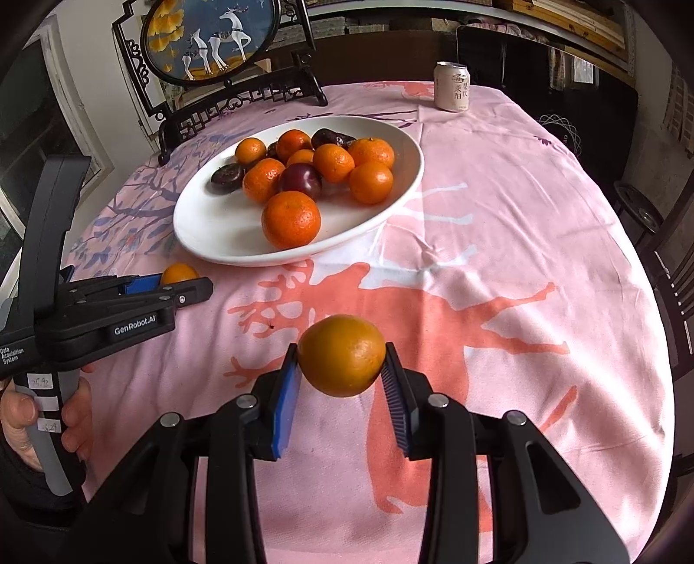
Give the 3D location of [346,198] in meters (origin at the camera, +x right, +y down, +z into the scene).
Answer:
(0.003, -0.076, 0.232)

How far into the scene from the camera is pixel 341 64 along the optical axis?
0.867 m

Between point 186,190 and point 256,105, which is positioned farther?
point 256,105

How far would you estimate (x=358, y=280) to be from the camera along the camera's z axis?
0.611 ft

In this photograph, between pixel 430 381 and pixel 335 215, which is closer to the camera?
pixel 430 381

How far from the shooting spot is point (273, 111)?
474 millimetres

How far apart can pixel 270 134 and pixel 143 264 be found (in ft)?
0.759

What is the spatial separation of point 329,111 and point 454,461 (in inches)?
20.03

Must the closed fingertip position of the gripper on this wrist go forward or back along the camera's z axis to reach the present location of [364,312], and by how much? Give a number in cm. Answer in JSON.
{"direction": "forward", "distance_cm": 4.2}

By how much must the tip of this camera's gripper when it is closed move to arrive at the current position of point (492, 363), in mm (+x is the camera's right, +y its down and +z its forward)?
(86, 10, 4)

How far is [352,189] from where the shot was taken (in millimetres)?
214

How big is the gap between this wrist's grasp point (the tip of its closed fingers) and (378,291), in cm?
6.2

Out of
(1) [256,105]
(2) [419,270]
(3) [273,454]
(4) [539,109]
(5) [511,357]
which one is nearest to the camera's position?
(3) [273,454]

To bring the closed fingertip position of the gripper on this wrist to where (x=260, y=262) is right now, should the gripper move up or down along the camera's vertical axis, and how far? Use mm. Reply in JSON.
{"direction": "up", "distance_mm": 50}

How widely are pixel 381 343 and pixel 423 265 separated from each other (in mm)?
95

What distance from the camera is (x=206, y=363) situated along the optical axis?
0.164m

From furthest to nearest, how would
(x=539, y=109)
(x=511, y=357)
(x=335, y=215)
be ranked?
(x=539, y=109) > (x=335, y=215) > (x=511, y=357)

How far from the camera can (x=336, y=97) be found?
477 mm

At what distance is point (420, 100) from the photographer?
0.409m

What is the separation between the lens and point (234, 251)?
0.692 ft

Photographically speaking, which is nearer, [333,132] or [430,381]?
[430,381]

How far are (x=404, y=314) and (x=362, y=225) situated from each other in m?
0.063

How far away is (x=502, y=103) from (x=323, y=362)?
0.587 metres

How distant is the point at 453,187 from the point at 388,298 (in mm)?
137

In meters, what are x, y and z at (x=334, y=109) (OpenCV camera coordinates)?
(-0.016, -0.320, 0.417)

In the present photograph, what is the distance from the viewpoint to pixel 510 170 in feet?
0.776

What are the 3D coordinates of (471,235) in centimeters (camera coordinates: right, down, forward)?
(10.2, -3.8, 19.2)
